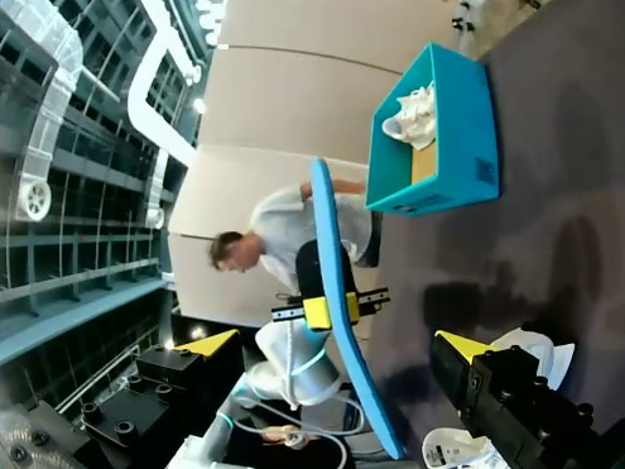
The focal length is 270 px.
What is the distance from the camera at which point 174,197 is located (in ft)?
18.548

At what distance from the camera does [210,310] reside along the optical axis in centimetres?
182.8

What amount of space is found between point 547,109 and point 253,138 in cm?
187.0

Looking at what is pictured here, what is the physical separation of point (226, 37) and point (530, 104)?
202.7 centimetres

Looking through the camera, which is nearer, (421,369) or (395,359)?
(421,369)

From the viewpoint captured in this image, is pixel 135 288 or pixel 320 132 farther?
pixel 135 288

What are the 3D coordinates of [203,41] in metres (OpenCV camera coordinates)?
(-2.491, -4.191, 4.331)

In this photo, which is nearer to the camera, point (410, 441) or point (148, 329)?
point (410, 441)

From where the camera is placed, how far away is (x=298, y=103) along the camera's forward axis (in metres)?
1.775

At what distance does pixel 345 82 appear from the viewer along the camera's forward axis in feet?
5.647

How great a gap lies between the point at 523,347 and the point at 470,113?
389 mm

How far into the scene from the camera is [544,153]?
27.1 centimetres

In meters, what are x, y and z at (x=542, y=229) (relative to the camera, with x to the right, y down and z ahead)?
(0.329, -0.009, 0.278)

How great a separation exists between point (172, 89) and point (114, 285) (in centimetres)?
446.1

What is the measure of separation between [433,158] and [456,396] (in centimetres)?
64.8

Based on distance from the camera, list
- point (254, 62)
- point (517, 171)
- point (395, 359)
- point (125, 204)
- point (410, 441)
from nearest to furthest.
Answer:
point (517, 171), point (410, 441), point (395, 359), point (254, 62), point (125, 204)

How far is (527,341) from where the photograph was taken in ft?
0.676

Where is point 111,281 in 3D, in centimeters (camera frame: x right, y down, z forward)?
(-438.9, 96.8, 449.8)

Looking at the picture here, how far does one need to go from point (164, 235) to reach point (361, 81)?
571.2cm

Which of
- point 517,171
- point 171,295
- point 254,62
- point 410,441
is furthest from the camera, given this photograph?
point 171,295

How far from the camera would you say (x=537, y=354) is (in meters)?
0.196

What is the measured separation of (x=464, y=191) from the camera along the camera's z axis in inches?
15.51

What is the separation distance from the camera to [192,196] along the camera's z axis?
166.7 centimetres
